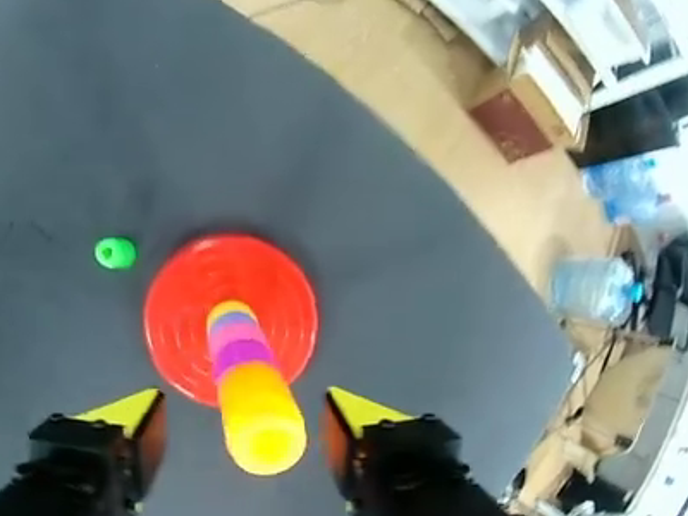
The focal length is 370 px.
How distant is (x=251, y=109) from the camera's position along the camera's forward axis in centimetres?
35.9

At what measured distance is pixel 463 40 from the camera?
4.647 feet

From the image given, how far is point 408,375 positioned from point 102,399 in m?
0.350

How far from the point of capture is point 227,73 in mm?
350

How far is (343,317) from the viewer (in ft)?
1.283

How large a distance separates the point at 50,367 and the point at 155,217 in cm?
20.4

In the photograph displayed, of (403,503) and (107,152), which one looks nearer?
(403,503)

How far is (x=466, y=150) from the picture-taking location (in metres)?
1.390

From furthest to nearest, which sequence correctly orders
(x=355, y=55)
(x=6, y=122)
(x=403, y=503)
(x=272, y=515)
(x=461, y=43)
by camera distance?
(x=461, y=43)
(x=355, y=55)
(x=272, y=515)
(x=6, y=122)
(x=403, y=503)

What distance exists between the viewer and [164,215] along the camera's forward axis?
0.327 meters

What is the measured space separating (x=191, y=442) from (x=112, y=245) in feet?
0.750

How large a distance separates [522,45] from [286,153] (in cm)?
134.1

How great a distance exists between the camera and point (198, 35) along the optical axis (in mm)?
338

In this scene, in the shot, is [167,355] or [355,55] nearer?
[167,355]

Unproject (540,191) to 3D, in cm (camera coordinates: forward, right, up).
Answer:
(155.3, 96.7, 30.9)

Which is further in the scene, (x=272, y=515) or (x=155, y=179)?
(x=272, y=515)

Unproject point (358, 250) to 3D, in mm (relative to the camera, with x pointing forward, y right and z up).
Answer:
(398, 16, 8)

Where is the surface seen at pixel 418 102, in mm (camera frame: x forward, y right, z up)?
(1315, 317, 596)

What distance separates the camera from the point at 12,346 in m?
0.261

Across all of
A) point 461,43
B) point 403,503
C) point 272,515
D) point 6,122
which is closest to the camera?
point 403,503

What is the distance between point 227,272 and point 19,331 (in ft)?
0.806

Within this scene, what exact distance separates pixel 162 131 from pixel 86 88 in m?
0.111

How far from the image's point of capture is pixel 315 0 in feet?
3.858
